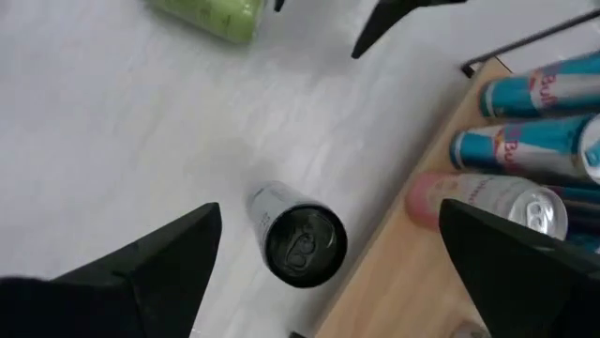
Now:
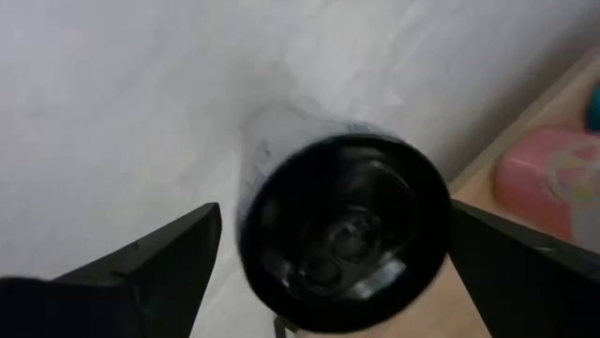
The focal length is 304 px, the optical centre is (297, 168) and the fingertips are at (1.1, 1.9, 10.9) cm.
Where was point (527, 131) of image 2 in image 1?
[420, 174]
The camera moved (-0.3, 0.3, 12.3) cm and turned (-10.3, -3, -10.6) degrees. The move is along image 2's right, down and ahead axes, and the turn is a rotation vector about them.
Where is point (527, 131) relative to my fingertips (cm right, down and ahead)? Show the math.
Same point in image 1: (420, 174)
Lens distortion: small
With the camera's turn undone = (420, 174) rotated by (10.3, 3, 10.6) degrees = (441, 144)
Parallax in x = 441 - 527 = -86 px
Pixels from centre = 441 - 297 = 144 px
Depth = (focal length * move right - pixels from centre * move ahead) / parallax = (304 * (-0.3) - 144 * 12.3) / (-86) = (-91.2 - 1771.2) / (-86) = -1862.4 / (-86) = 21.7 cm
Right of the camera: about 16.6 cm
Down from the camera: about -2.6 cm
Offset = (right, down, depth) - fingertips = (16.6, -2.6, 21.7) - (1.1, 1.9, 10.9) = (15.5, -4.5, 10.8) cm
Would closing now pinch that exact spot? no
